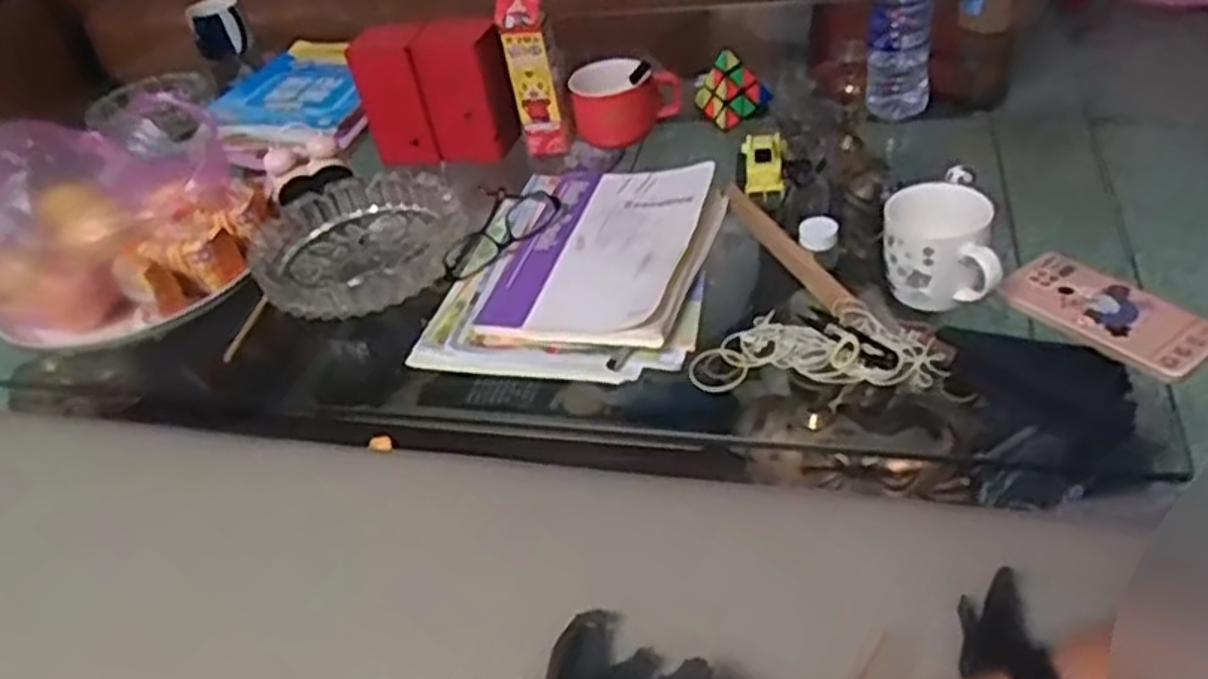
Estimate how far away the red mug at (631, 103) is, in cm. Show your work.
Opposite edges: (570, 100), (682, 100)
Real size: about 13.4 cm
Apparent size = 682 - 570 = 112 px
Focal length: about 910 px
Depth = focal length * real size / apparent size = 910 * 13.4 / 112 = 108.9 cm
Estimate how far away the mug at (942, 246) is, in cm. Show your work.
Opposite edges: (942, 181), (942, 311)
Real size: about 10.9 cm
Apparent size = 311 - 181 = 130 px
Depth = focal length * real size / apparent size = 910 * 10.9 / 130 = 76.3 cm
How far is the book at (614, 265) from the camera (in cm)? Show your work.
Opposite edges: (474, 330), (715, 163)
Real size: about 28.3 cm
Apparent size = sqrt((715 - 474)^2 + (330 - 163)^2) = 293 px
Depth = focal length * real size / apparent size = 910 * 28.3 / 293 = 87.9 cm
